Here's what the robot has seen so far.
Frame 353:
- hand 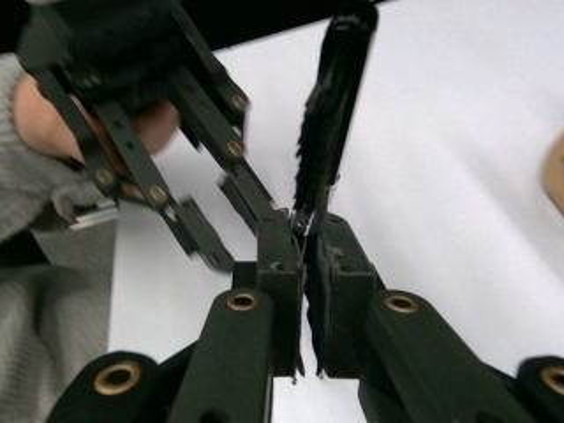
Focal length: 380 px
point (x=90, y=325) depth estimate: 0.35 m
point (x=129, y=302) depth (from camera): 0.26 m
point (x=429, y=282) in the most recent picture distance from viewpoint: 0.23 m
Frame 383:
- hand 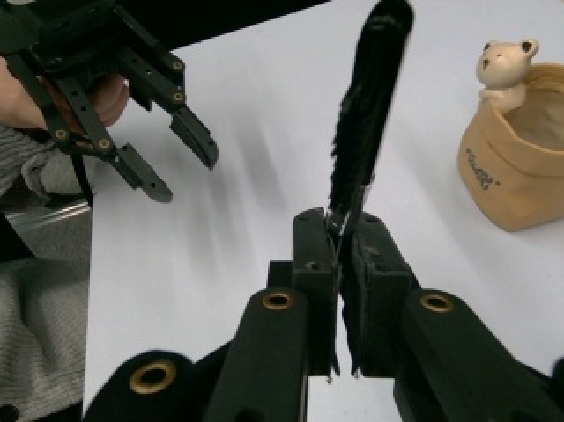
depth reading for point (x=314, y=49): 0.42 m
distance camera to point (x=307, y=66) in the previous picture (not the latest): 0.40 m
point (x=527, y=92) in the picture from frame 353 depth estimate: 0.31 m
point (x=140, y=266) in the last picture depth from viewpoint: 0.30 m
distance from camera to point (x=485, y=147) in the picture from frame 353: 0.28 m
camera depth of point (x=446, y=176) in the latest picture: 0.28 m
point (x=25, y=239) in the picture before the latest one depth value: 0.50 m
